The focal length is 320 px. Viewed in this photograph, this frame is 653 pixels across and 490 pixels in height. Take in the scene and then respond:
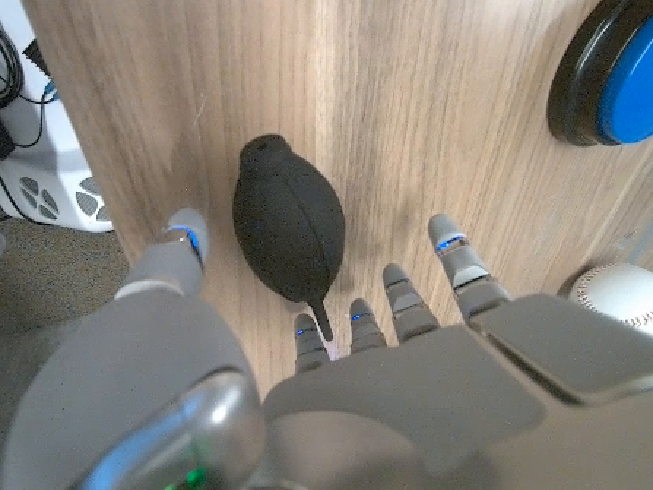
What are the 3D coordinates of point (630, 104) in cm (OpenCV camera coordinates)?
(16.5, -7.0, 20.5)

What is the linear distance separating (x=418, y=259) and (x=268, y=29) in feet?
0.57

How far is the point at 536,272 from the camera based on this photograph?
0.33 meters

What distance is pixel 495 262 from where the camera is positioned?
0.29 m

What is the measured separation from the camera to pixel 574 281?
360mm

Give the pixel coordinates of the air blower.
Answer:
[288,223]

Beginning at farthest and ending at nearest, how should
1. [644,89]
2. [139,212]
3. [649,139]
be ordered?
[649,139] → [644,89] → [139,212]

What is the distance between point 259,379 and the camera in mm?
256

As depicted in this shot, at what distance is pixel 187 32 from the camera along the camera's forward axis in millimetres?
129

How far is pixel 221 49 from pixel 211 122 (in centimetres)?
2.7

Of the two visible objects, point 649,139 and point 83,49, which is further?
point 649,139

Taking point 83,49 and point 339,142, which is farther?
point 339,142

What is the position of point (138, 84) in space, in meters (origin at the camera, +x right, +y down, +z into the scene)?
(-0.078, -0.061, 0.129)

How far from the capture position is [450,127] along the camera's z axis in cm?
20.4

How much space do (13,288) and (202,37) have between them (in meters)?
1.28

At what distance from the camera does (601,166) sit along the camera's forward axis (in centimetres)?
28.1

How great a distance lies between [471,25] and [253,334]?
207 millimetres

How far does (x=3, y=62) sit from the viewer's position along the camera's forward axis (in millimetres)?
500
